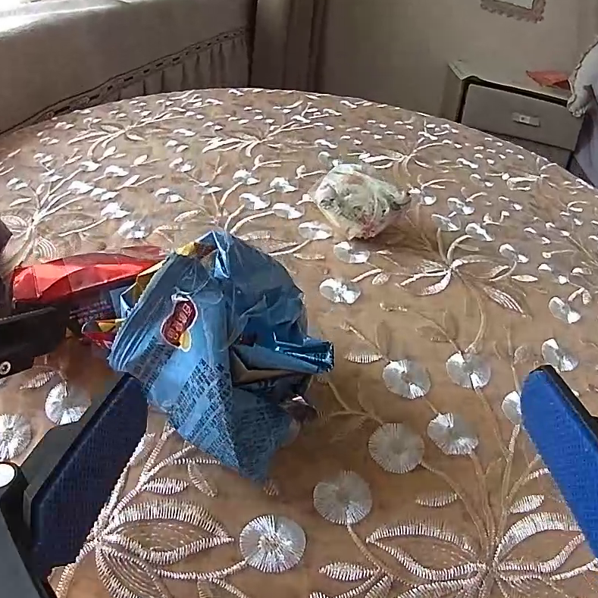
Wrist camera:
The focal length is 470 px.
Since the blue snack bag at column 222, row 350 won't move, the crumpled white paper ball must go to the left in the image to meet it.
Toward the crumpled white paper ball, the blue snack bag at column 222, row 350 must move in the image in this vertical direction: up.
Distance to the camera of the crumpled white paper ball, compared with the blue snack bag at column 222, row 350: farther.
